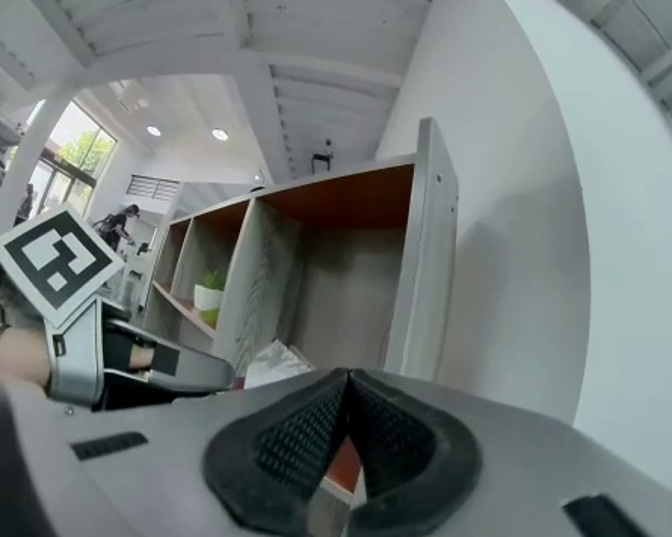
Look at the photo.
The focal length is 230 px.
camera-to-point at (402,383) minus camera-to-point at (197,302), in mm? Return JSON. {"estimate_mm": -349}
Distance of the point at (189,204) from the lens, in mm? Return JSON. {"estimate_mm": 4015}
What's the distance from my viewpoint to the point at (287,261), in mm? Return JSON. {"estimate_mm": 383}
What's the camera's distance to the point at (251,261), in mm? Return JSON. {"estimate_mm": 330}
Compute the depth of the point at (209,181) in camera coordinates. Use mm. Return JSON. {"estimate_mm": 4144}
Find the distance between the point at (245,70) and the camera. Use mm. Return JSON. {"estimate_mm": 1442}
